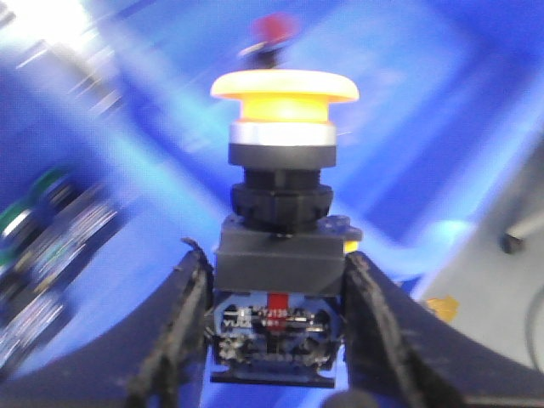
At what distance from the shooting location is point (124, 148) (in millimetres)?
251

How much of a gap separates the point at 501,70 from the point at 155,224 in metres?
0.464

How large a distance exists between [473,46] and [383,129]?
0.195 meters

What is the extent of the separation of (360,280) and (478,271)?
128.8 cm

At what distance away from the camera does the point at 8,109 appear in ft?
1.064

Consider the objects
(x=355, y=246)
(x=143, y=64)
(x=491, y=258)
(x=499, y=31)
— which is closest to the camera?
(x=355, y=246)

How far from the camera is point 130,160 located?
0.247m

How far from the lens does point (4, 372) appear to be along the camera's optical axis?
320 mm

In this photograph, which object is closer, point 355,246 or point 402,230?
point 355,246

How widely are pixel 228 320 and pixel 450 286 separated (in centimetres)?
123.9

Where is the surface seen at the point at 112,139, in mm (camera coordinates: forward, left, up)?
(254, 97, 27)

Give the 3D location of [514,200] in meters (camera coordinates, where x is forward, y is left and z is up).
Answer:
(1.348, -0.776, -0.048)

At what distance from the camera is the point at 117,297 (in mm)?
367

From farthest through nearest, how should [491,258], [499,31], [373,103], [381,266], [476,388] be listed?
[491,258] > [499,31] > [373,103] > [381,266] > [476,388]

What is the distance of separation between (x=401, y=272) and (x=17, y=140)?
1.047ft

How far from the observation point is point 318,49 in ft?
1.740

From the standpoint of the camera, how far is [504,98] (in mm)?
513

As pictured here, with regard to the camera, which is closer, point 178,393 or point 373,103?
point 178,393

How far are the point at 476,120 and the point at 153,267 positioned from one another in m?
0.396

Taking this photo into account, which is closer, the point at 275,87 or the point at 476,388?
the point at 476,388

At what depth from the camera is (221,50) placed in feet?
1.614

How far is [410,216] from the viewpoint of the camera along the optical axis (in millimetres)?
426

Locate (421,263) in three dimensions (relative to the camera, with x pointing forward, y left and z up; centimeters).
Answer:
(23.1, -8.2, -4.3)
